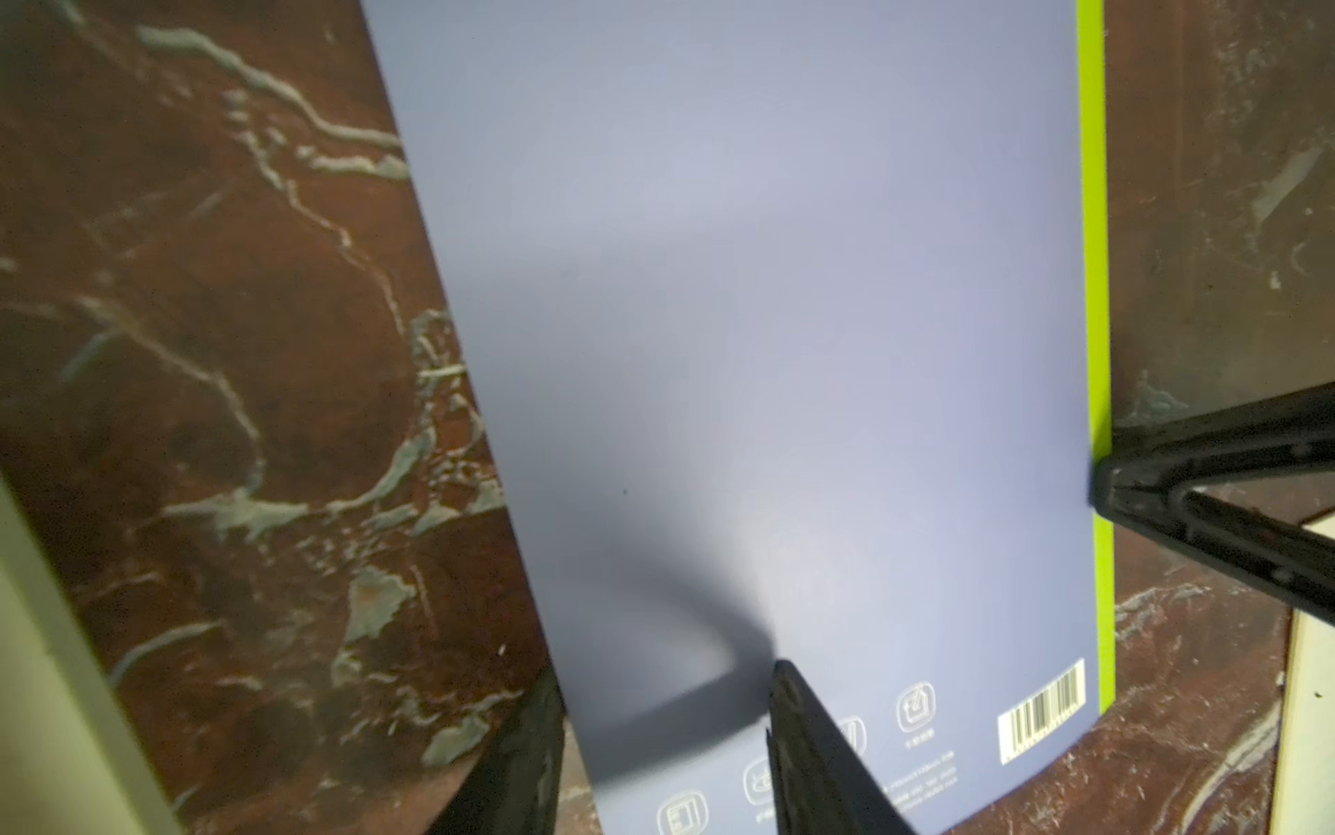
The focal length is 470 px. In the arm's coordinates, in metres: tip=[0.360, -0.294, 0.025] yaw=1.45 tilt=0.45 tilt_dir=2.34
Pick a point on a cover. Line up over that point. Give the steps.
Cover: at (767, 227)
Spot straight below the gripper: (660, 668)
Gap right in the image ≈ 0.019 m
Gap up in the image ≈ 0.083 m
Image right, in the arm's axes = (cos(yaw), sin(yaw)) = (cos(1.45), sin(1.45)) = (0.121, 0.993)
Image up, in the arm's axes = (-sin(yaw), cos(yaw)) = (-0.993, 0.121)
Move = gap right * image right + gap up * image up = 0.019 * (0.121, 0.993) + 0.083 * (-0.993, 0.121) = (-0.080, 0.029) m
Goal = tip + move = (0.360, -0.294) + (-0.080, 0.029) = (0.280, -0.265) m
Distance to move = sqrt((-0.080)^2 + 0.029^2) = 0.085 m
Already lined up (within 0.02 m)? 0.085 >= 0.02, so no
